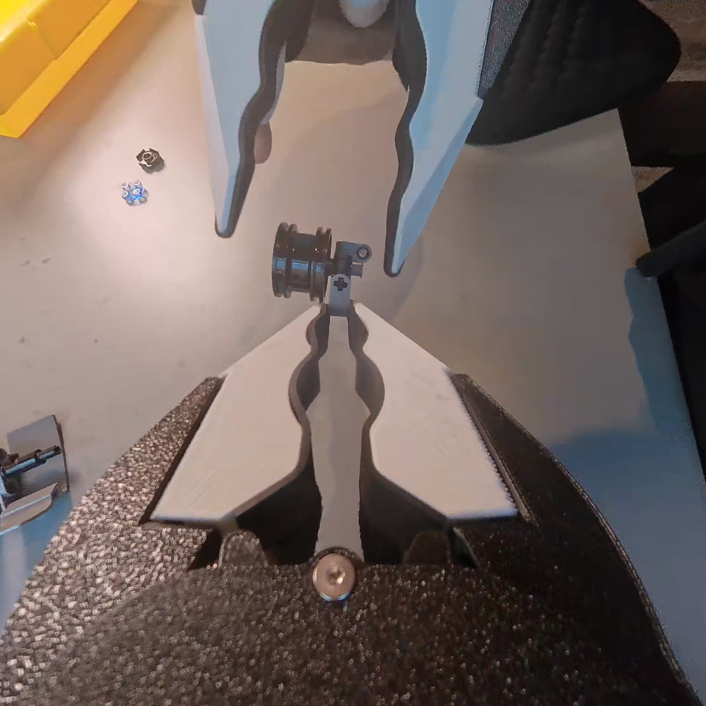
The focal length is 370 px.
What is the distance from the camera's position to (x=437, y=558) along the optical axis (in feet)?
0.192

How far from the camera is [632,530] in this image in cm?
16.1

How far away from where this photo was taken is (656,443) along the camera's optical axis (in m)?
0.173

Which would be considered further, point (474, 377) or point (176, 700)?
point (474, 377)

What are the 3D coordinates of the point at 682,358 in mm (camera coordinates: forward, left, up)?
(184, -161, -3)

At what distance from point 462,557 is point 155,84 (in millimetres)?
374

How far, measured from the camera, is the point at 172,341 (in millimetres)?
201

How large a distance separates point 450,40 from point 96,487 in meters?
0.153

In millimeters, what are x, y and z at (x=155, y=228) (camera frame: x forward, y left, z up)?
(230, 127, 80)

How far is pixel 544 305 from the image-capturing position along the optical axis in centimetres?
20.1

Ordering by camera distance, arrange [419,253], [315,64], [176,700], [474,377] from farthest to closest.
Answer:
[315,64], [419,253], [474,377], [176,700]

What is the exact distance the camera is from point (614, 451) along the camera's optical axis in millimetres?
172

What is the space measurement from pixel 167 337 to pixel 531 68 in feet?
0.929

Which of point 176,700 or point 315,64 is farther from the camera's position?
point 315,64

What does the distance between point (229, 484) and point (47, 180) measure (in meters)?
0.301

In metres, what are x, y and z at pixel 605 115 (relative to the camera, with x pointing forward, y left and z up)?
(0.250, -0.171, 0.162)

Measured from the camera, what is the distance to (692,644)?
0.146 metres

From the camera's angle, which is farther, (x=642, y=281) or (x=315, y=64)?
(x=315, y=64)

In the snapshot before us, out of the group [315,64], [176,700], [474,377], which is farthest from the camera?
[315,64]

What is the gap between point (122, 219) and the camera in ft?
0.768

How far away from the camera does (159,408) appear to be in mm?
188

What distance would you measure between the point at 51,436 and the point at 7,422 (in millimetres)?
30

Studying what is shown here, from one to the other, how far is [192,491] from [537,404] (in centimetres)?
16.5
